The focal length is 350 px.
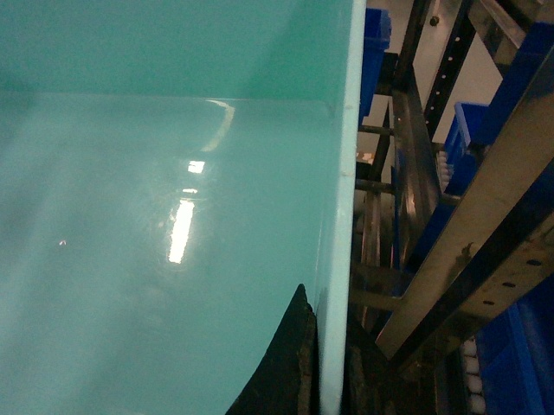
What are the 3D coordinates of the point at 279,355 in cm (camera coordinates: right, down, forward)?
(-0.1, 2.9, 7.1)

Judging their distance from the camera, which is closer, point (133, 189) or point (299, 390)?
point (299, 390)

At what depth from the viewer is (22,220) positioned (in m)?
0.20

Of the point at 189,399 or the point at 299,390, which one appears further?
the point at 189,399

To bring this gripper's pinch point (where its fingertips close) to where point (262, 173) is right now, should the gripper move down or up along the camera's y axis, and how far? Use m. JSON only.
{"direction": "up", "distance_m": 0.046}

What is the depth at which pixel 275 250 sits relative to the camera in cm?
17.9

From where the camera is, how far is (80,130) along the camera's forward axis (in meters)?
0.22

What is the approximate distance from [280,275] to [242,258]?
2.2 centimetres

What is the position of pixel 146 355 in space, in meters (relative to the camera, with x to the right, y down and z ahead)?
(-0.067, 0.070, 0.169)

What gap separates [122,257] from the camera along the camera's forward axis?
0.19 metres

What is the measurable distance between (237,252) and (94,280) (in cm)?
7.9

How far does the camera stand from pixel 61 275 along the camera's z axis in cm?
18.8

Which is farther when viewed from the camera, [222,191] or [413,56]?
[413,56]

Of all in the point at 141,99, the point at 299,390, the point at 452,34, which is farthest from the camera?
the point at 452,34

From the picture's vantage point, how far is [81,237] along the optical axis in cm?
19.4

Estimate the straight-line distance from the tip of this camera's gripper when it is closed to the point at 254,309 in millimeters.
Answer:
76

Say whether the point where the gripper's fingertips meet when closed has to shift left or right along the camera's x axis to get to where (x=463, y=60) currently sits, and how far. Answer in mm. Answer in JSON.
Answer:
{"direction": "right", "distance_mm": 438}

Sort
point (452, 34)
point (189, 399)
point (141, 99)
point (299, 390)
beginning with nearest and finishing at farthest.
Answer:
point (299, 390) → point (189, 399) → point (141, 99) → point (452, 34)

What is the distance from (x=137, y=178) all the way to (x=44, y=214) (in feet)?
0.19

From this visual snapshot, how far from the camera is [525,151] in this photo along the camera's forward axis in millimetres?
212

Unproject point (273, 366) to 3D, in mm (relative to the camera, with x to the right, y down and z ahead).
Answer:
(-2, 30, 69)

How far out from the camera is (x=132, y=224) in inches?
7.60

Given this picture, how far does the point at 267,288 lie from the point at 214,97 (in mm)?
120

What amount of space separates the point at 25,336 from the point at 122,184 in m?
0.09

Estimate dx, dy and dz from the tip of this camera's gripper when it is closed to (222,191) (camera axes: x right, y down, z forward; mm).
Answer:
(-43, -36, 92)

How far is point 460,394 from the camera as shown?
2.118 feet

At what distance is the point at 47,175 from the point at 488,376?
0.73 meters
